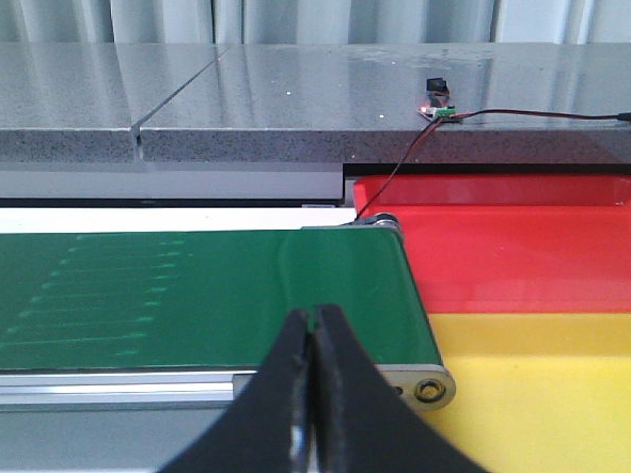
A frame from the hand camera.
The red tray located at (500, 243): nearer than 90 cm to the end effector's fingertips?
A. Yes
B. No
A
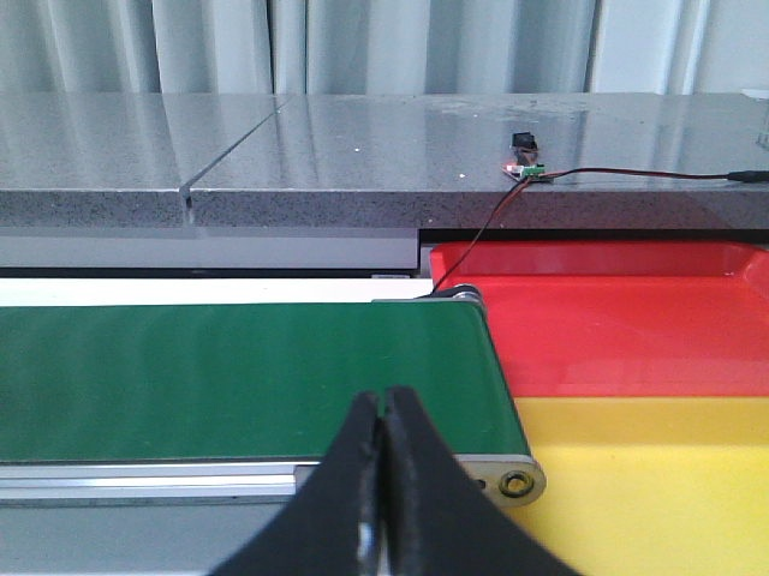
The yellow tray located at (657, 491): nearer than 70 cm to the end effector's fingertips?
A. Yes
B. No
A
